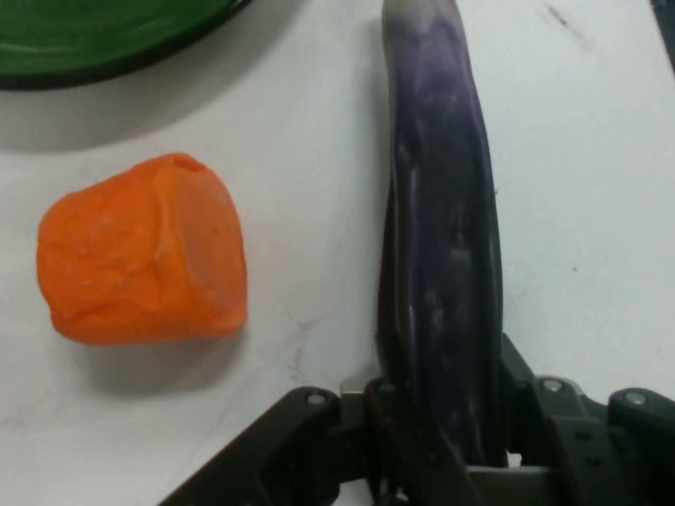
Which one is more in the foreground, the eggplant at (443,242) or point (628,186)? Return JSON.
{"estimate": "eggplant at (443,242)"}
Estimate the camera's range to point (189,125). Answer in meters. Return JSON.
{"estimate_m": 0.233}
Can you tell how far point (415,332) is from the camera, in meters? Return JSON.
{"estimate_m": 0.157}
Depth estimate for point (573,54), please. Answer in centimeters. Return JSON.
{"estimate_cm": 22.8}
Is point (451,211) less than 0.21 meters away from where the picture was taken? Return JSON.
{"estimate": true}
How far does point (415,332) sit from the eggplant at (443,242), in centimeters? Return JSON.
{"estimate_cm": 2.4}
